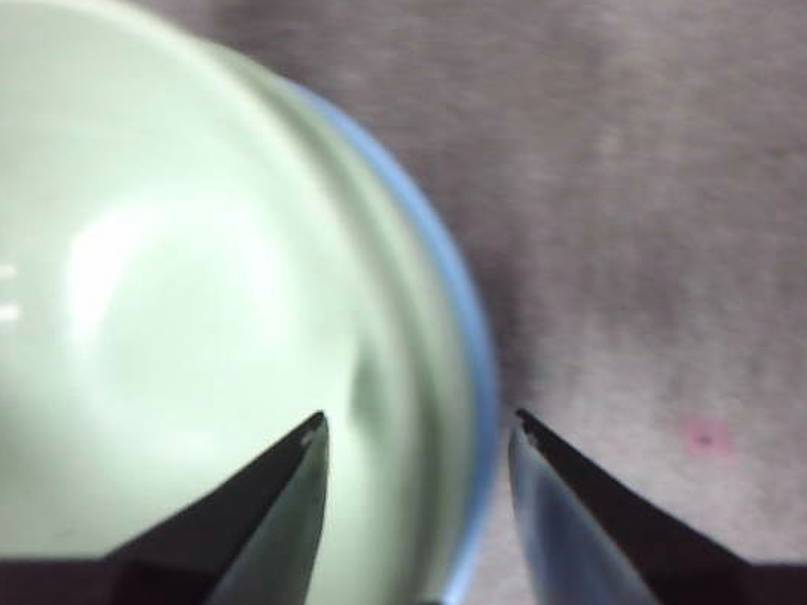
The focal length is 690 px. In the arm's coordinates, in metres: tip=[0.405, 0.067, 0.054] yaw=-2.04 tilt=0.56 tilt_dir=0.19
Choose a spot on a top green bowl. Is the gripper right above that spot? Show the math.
Top green bowl: at (118, 284)
Spot straight below the gripper: (421, 428)
Offset right in the image ≈ -0.089 m
Offset up in the image ≈ 0.030 m
Image right, in the arm's axes = (cos(yaw), sin(yaw)) = (cos(-2.04), sin(-2.04)) = (-0.452, -0.892)
Image up, in the arm's axes = (-sin(yaw), cos(yaw)) = (0.892, -0.452)
Move = offset right · image right + offset up · image up = -0.089 · (-0.452, -0.892) + 0.030 · (0.892, -0.452) = (0.067, 0.066) m
Goal = tip + move = (0.405, 0.067) + (0.067, 0.066) = (0.472, 0.133) m
Distance to move = √(0.067² + 0.066²) = 0.094 m
Lined up (within 0.02 m)? 0.094 ≥ 0.02, so no
